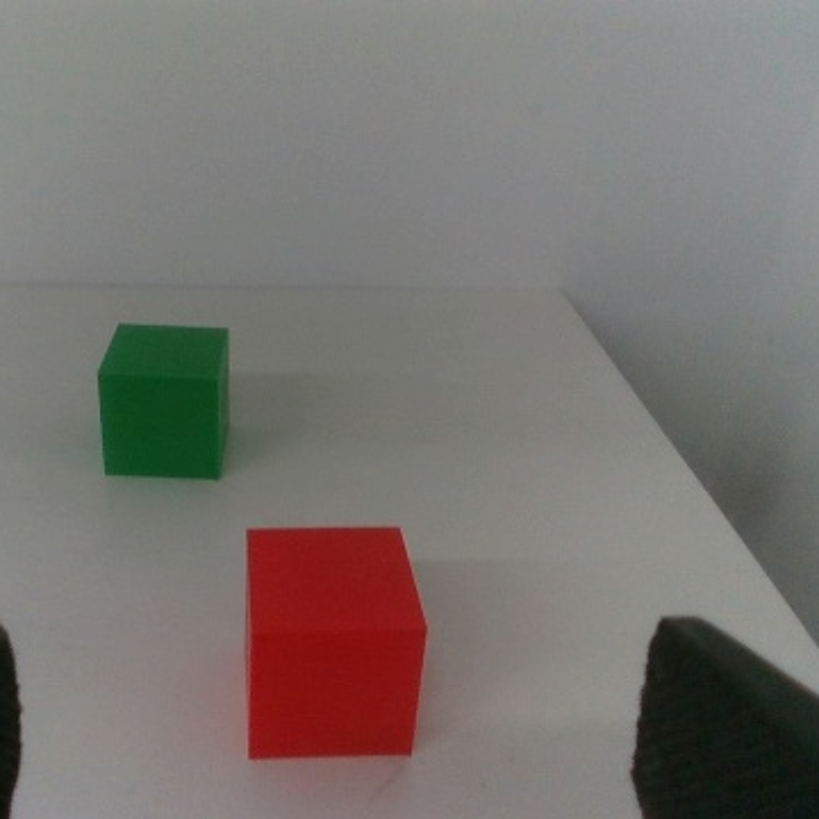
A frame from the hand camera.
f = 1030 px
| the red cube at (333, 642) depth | 28.6 centimetres |
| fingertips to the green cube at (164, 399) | 31.5 centimetres |
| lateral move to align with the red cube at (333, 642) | 0.9 centimetres to the right |
